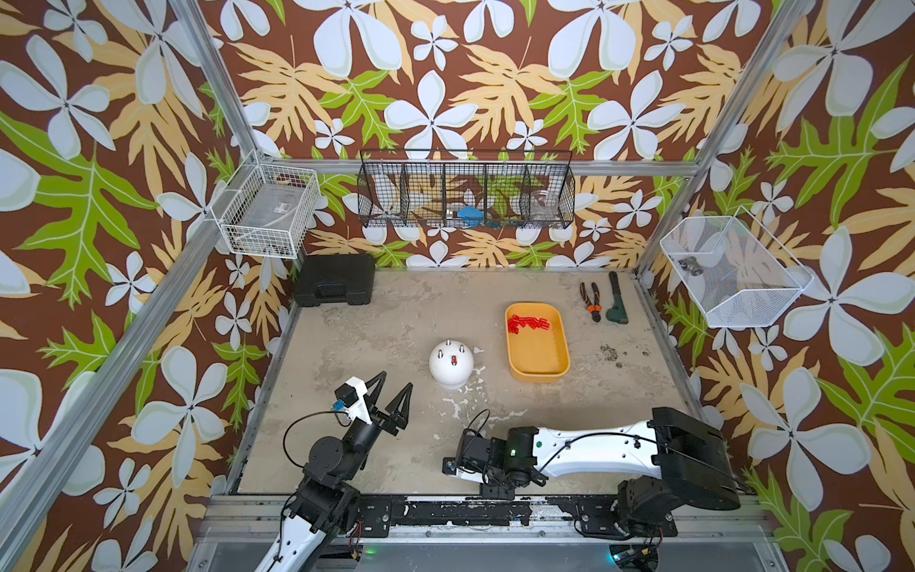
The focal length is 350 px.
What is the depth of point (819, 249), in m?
0.634
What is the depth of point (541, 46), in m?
0.746
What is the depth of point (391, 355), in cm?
101.4
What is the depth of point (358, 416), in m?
0.655
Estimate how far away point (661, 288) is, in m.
1.157
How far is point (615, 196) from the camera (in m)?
1.037
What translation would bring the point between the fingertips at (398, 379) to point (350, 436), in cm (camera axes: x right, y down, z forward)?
-7.8, 9.2, -7.4
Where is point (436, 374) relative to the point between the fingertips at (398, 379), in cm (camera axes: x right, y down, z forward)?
7.0, 2.4, 17.2
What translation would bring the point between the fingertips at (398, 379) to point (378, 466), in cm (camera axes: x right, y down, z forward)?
-6.3, 22.8, 9.8
